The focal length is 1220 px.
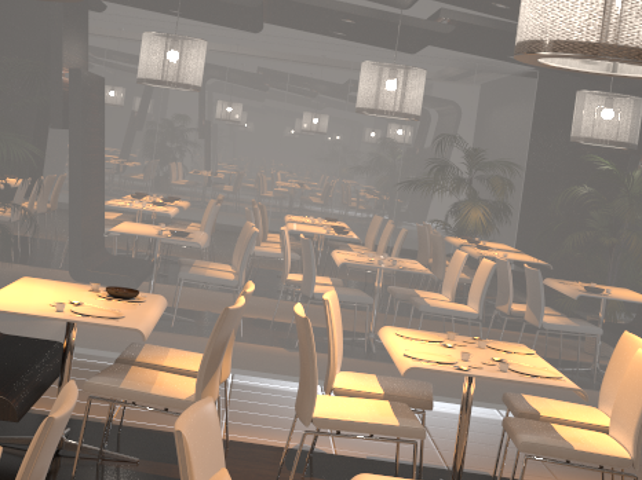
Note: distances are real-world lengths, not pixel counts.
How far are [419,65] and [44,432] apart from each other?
5.48m

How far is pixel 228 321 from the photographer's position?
17.1 feet

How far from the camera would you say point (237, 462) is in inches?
239

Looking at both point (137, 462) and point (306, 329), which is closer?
point (306, 329)

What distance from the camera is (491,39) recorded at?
796 centimetres

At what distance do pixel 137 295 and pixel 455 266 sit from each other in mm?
2751

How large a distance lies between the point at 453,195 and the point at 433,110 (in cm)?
58

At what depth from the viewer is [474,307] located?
26.6 ft

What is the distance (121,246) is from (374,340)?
1.76 m

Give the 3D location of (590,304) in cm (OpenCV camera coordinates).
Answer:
(176, 42, 813)

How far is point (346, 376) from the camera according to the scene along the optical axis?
6250 millimetres

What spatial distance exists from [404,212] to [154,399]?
3.22 metres

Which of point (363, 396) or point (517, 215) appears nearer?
point (363, 396)

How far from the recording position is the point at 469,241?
8.06 metres

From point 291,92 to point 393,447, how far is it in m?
2.44

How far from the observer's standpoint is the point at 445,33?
26.1 feet

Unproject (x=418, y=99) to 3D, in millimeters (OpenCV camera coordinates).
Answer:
(635, -922, 7977)

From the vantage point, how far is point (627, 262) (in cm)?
812

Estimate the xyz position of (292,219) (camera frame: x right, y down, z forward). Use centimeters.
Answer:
(-19, -14, 800)

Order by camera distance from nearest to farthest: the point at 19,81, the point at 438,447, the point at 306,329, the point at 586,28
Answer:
the point at 586,28
the point at 306,329
the point at 438,447
the point at 19,81

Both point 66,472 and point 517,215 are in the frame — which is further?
point 517,215

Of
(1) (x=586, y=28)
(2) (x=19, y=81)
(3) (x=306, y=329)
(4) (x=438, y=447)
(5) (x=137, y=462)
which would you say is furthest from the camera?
(2) (x=19, y=81)

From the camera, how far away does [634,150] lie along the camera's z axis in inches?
318
